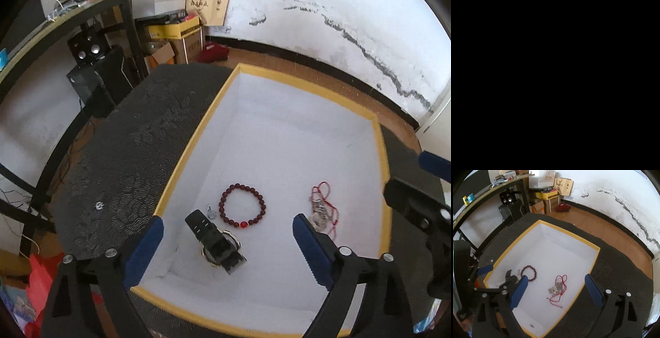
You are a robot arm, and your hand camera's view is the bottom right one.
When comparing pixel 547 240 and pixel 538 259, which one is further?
pixel 547 240

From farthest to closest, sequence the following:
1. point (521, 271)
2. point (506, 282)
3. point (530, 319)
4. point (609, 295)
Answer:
point (521, 271), point (530, 319), point (506, 282), point (609, 295)

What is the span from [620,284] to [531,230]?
1.445 feet

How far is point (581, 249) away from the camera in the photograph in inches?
10.48

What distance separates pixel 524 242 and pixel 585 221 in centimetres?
114.5

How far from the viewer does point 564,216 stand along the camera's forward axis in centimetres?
118.2

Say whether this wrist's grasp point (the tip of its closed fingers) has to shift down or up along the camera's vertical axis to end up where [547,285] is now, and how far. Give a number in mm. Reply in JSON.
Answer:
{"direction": "down", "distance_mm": 73}

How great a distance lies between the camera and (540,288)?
25.9 centimetres

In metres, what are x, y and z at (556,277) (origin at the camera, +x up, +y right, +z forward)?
(-0.083, -0.002, 0.275)

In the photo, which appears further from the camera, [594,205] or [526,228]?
[594,205]

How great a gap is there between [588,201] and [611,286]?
4.647ft

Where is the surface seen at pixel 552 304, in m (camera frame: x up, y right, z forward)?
(-0.168, -0.017, 0.230)

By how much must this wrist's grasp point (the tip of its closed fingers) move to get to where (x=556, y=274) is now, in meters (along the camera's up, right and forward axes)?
(-0.036, -0.003, 0.154)

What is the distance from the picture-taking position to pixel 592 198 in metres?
1.017

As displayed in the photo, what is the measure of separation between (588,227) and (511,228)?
3.307 ft

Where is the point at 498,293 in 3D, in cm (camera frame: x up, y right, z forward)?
(-6.1, -9.2, 8.8)

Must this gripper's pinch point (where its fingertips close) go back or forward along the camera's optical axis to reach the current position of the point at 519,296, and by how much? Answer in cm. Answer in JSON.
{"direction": "back", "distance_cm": 5.0}

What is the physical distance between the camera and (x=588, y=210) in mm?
1242

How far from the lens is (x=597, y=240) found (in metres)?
0.365

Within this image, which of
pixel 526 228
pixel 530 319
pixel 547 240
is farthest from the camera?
pixel 526 228

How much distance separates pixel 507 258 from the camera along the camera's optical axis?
9.14 inches

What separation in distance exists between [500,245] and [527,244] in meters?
0.209

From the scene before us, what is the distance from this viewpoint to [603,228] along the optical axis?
1.071 meters

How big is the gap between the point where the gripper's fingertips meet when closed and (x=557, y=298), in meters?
0.159

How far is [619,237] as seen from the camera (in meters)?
0.978

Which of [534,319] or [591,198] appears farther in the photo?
[591,198]

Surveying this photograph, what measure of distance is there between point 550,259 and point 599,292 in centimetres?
25.3
